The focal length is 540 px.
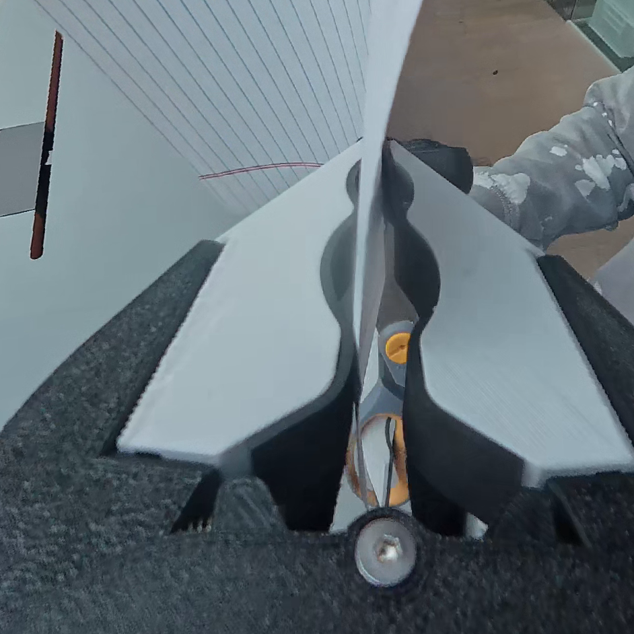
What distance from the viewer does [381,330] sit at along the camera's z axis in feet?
1.024

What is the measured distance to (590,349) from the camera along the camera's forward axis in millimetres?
76

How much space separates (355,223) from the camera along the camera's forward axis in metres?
0.105

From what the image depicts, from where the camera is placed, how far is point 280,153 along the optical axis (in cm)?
18.2

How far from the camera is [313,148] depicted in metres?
0.180

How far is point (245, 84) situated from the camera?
16.5cm

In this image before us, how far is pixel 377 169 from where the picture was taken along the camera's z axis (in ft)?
0.317

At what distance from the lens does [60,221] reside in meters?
1.015
